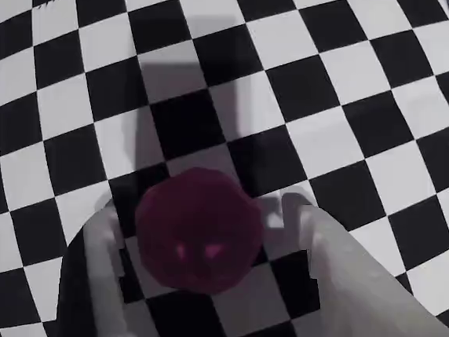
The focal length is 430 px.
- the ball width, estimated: 1.3 inches
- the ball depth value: 4.0 inches
